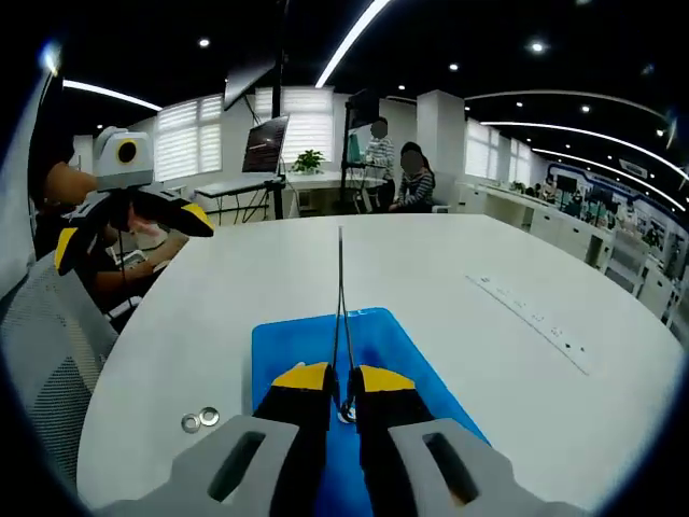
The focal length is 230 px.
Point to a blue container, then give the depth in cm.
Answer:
[282,349], 17.9 cm

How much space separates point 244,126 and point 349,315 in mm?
4606

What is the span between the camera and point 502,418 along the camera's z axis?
0.422ft

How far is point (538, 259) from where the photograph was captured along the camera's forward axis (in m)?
0.463

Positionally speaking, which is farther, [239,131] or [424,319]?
[239,131]

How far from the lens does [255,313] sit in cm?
26.6

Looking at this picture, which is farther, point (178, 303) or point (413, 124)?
point (413, 124)

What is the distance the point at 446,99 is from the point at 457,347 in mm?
4635

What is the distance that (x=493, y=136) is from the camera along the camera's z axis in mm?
4148

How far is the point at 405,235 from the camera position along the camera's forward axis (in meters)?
0.564

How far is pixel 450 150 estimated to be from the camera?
3583 mm

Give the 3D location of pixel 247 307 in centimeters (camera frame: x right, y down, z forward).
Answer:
(-12.9, 5.8, 27.7)

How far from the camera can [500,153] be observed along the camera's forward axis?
432.7 centimetres

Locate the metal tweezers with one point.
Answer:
[341,280]

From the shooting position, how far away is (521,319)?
251 mm

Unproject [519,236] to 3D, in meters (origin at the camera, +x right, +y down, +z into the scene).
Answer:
(0.630, -0.098, 0.645)

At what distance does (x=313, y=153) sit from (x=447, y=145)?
2494 millimetres

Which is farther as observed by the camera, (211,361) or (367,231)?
(367,231)

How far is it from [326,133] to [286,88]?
1.258m
